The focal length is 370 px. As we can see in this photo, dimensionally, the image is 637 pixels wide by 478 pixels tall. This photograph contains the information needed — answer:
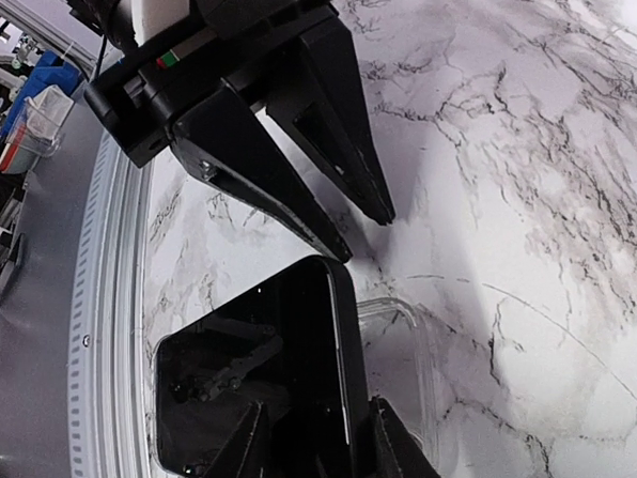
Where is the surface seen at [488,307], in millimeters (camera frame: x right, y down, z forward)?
(61, 25, 122)

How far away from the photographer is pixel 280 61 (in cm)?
12.5

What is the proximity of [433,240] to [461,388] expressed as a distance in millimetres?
59

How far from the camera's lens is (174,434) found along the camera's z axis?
0.456 ft

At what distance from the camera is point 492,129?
144 mm

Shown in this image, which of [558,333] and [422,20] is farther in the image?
[422,20]

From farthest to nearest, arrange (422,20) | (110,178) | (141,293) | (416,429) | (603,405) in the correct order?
(110,178)
(141,293)
(422,20)
(416,429)
(603,405)

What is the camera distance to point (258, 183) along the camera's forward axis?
11.7cm

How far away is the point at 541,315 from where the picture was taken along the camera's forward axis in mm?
111

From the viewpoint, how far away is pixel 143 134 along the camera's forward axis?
0.111m

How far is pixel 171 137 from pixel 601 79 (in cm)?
18.0

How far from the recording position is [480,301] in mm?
124

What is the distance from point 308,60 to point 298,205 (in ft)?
0.165

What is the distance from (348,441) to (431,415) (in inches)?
2.02

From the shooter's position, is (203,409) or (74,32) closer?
(203,409)

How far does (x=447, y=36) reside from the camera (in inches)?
6.85

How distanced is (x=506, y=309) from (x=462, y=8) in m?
0.171

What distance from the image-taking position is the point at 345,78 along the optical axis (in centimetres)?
12.0

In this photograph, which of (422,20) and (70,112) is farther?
(70,112)

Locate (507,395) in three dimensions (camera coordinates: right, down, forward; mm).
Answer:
(65, 54, 108)

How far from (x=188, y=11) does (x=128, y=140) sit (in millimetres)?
47

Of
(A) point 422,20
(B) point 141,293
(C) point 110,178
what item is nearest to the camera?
(A) point 422,20

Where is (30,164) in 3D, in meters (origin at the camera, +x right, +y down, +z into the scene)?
(-0.605, -0.155, 0.600)
